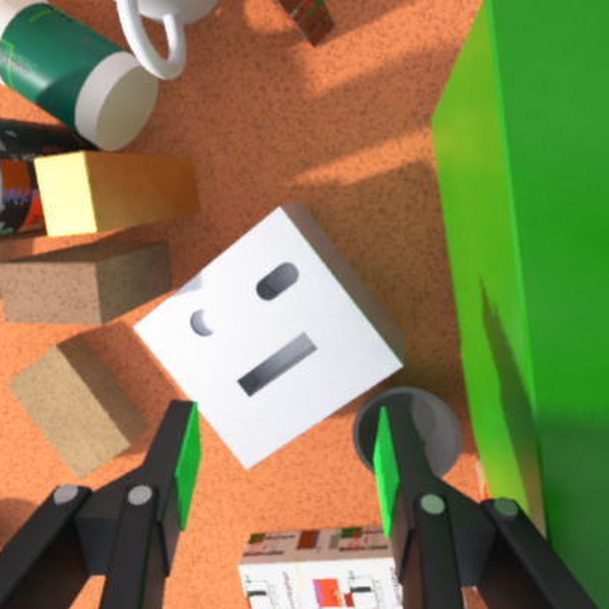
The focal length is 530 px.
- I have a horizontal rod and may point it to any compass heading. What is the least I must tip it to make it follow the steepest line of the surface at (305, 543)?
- 90°.
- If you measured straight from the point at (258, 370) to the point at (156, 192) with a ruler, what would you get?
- 128 mm.
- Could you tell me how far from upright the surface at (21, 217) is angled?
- 0°.
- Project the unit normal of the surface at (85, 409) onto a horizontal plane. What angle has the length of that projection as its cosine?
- 90°.
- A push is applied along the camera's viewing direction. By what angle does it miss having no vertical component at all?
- 72°.
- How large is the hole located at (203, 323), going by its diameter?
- 17 mm.
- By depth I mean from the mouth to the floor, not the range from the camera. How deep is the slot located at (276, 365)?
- 25 mm.
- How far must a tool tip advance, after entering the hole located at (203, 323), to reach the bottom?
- 5 mm.
